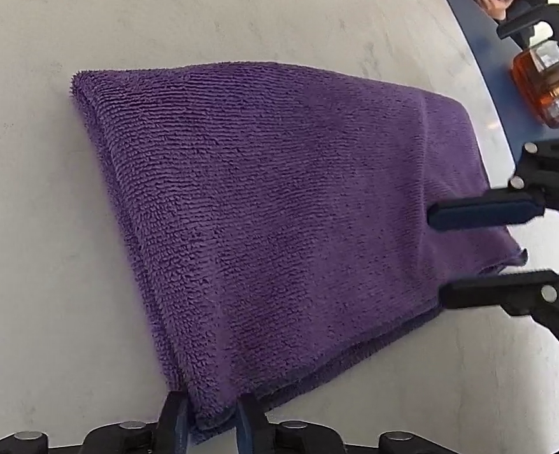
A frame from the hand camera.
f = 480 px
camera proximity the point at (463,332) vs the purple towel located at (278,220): The purple towel located at (278,220).
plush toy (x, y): Not in frame.
